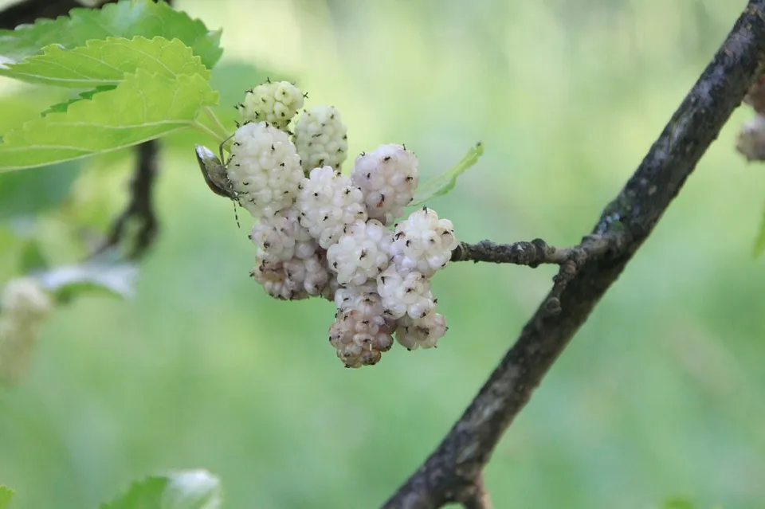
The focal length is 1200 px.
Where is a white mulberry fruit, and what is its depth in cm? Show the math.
Position in the image: (264, 169)
Edges: (256, 123), (272, 215)
Size in pixels = sqrt((272 - 256)^2 + (215 - 123)^2) = 93 px
Real size ≈ 1.9 cm
Distance from the camera = focal length * real size / size in pixels = 1200 * 1.9 / 93 = 24.5 cm
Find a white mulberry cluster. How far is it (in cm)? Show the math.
Position in the image: (338, 226)
Edges: (245, 99), (426, 346)
Size in pixels = sqrt((426 - 245)^2 + (346 - 99)^2) = 306 px
Real size ≈ 6.2 cm
Distance from the camera = focal length * real size / size in pixels = 1200 * 6.2 / 306 = 24.3 cm
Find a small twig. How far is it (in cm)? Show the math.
Position in the image: (541, 257)
Edges: (452, 257), (617, 246)
Size in pixels = sqrt((617 - 452)^2 + (257 - 246)^2) = 165 px
Real size ≈ 3.4 cm
Distance from the camera = focal length * real size / size in pixels = 1200 * 3.4 / 165 = 24.7 cm
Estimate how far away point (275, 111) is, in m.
0.250
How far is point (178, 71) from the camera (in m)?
0.246
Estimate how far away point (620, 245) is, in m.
0.268
